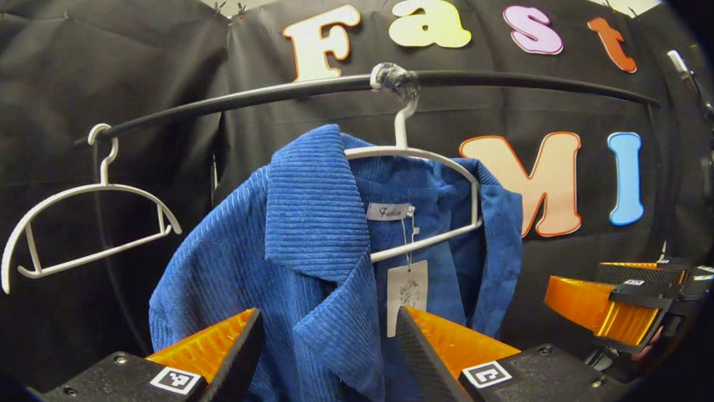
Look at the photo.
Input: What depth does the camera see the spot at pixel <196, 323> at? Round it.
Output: Approx. 4in
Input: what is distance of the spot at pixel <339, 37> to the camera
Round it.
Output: Approx. 25in
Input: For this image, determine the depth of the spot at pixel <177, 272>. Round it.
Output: Approx. 4in
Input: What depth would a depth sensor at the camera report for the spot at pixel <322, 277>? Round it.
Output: Approx. 5in
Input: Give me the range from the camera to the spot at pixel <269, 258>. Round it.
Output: Approx. 5in
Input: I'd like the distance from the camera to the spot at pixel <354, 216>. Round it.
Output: Approx. 6in
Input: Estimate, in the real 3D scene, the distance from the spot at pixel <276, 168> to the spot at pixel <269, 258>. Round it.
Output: Approx. 2in
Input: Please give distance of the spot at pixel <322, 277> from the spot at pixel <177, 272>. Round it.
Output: Approx. 3in
